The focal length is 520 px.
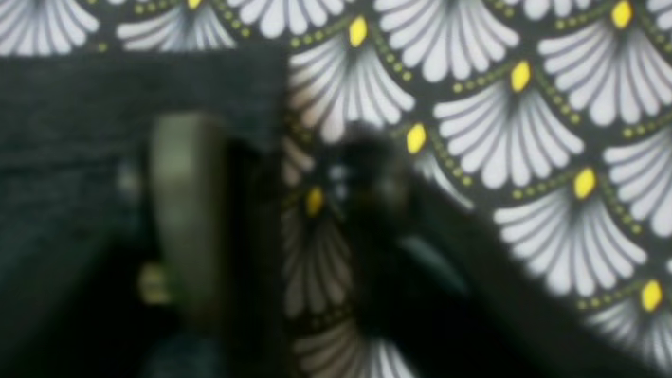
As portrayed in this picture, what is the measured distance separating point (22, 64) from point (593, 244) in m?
0.132

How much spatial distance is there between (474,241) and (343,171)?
0.125 feet

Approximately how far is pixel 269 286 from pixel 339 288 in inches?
0.67

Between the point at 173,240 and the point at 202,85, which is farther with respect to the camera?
the point at 202,85

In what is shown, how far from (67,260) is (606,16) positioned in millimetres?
121

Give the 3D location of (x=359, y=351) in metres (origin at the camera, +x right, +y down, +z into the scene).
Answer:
(0.005, 0.036, 0.116)

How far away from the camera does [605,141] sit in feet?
0.398

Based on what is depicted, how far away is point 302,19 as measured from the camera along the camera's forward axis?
0.384 feet

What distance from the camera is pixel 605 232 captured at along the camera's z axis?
121 mm

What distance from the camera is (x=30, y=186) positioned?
0.102m

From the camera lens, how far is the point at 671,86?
0.122m

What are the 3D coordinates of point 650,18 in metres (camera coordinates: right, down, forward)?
(0.069, -0.038, 0.122)

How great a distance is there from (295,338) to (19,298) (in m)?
0.061

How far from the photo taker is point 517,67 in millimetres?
120

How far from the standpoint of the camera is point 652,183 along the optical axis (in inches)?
4.80

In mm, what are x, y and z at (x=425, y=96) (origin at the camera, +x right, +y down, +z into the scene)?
(19, -21, 119)

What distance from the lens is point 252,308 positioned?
103 mm

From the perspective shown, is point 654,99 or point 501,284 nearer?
point 501,284

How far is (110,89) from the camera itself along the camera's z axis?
106mm

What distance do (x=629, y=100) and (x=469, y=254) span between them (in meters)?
0.069
